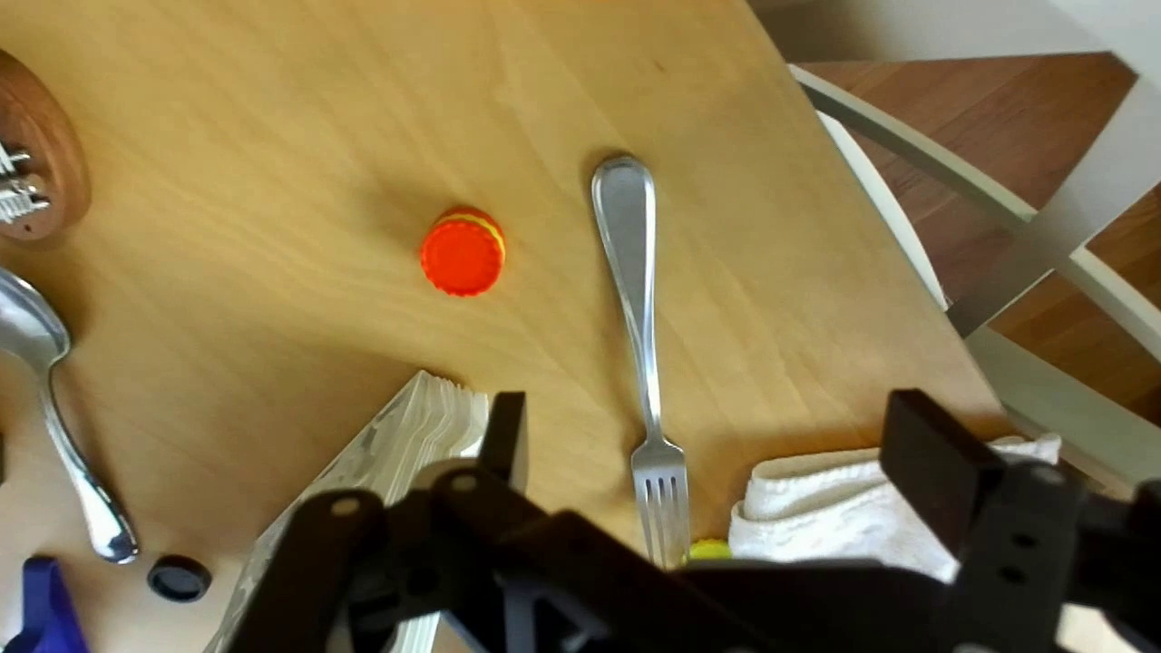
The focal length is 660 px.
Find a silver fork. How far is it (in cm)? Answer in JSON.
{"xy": [638, 272], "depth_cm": 27.3}
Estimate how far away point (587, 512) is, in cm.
34.9
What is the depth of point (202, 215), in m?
0.268
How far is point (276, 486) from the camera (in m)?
0.341
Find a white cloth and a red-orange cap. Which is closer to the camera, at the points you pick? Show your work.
White cloth: pixel (834, 517), depth ≈ 31.9 cm
Red-orange cap: pixel (463, 254), depth ≈ 26.0 cm
Depths: 26.0 < 31.9
Closer: red-orange cap
